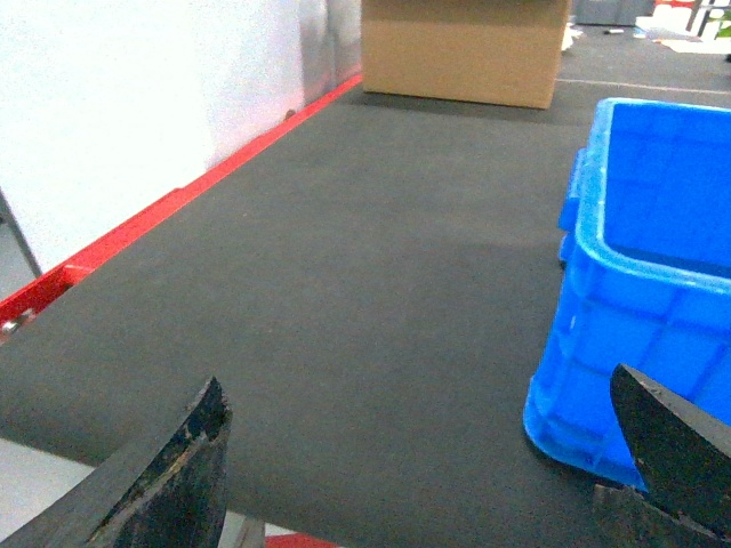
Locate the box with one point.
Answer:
(651, 263)

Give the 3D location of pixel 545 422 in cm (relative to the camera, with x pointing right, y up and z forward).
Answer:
(11.5, -9.6, 32.0)

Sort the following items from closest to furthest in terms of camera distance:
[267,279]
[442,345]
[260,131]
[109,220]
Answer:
[442,345] → [267,279] → [109,220] → [260,131]

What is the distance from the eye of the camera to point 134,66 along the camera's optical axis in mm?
621

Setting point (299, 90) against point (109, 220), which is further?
point (299, 90)

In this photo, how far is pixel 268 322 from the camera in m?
0.45

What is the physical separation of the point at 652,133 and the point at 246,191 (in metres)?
0.53

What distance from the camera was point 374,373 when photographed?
0.39m

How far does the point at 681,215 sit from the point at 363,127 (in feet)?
2.07

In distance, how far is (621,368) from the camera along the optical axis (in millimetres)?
99

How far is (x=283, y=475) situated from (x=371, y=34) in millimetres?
1096

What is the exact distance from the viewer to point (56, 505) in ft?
0.22

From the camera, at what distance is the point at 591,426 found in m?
0.30

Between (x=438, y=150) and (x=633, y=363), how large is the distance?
0.66 meters

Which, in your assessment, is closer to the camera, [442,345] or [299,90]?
[442,345]

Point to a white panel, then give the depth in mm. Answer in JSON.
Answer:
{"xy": [115, 114], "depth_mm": 607}

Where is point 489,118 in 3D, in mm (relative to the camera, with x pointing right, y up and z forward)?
(242, 371, 1011)

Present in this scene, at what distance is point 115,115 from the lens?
1.992ft

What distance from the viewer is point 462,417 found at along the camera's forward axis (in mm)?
357
